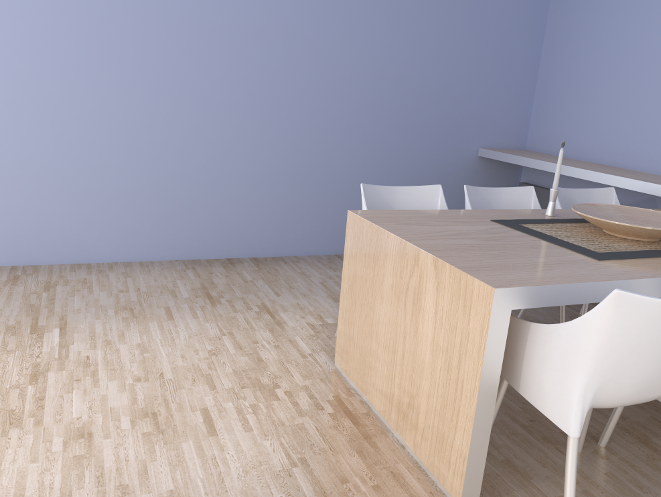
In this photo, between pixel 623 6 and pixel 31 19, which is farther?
pixel 623 6

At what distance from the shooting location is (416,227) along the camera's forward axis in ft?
7.49

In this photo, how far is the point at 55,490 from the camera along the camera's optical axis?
1.75m

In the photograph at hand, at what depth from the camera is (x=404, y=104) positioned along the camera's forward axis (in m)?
4.36

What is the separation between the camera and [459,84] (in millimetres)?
4487

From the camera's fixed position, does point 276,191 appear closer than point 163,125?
No

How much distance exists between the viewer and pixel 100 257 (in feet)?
12.6

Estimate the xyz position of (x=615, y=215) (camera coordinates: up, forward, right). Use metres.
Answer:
(0.14, 2.62, 1.26)

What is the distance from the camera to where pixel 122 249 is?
3.88 m

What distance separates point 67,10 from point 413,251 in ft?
8.66

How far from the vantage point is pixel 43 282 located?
343 cm

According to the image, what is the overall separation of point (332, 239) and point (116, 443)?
2648 millimetres

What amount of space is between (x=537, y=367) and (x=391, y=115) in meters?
2.96

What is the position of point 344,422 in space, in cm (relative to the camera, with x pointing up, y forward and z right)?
(-66, 224, 5)

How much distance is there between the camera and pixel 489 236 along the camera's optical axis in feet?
7.33

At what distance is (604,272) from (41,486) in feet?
6.03

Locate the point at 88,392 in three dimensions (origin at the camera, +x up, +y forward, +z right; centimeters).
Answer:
(-56, 230, -94)

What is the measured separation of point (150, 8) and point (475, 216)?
2349 millimetres

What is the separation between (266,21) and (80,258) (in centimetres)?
193

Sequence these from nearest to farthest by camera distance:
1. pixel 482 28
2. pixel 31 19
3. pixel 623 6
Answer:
pixel 31 19
pixel 623 6
pixel 482 28

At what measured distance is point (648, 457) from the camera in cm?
217

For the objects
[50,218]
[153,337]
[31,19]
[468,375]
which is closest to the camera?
[468,375]

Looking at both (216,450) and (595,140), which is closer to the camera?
(216,450)
